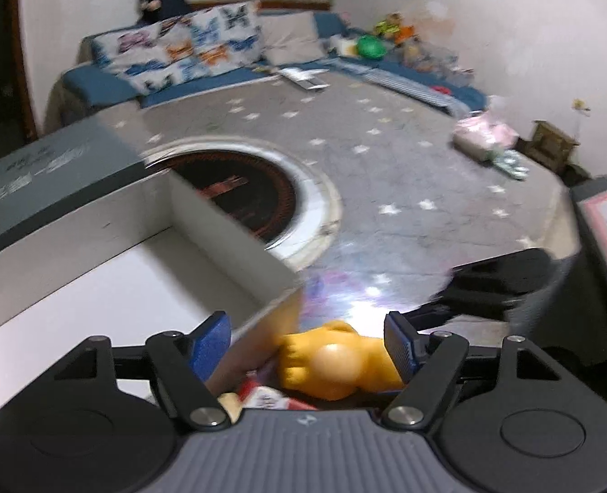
How far is it from the surface at (62, 327) over to the surface at (327, 80) (millimetres)? Answer in a sentence.
Answer:
The surface at (327, 80) lies at a distance from the surface at (62, 327) of about 808 millimetres.
How far is it from the surface at (152, 245) over to the surface at (103, 80) (millimetres)? Answer in a sentence.
Answer:
The surface at (103, 80) lies at a distance from the surface at (152, 245) of about 1318 millimetres.
How far is it from the surface at (302, 162) over to the surface at (91, 94) (millimetres)? Answer in a sentence.
Answer:
The surface at (91, 94) lies at a distance from the surface at (302, 162) of about 1154 millimetres.
Distance of the surface at (374, 70) from the lens (millimetres)? Answer in a sentence.
Answer:
Along the camera's viewing axis, the surface at (374, 70) is 2333 millimetres out.
In this picture, how far from the camera is the surface at (62, 327) (millimetres)? Answer in a sentence.
Answer:
In camera coordinates, the surface at (62, 327) has a depth of 233 millimetres.
From where the camera is, is the surface at (327, 80) the more distant one compared to the surface at (302, 162)? (yes/no)
Answer:
yes
What's the camera depth reading for the surface at (103, 80) (millimetres)? Answer in a sentence.
Answer:
In this image, the depth of the surface at (103, 80) is roughly 1158 millimetres.
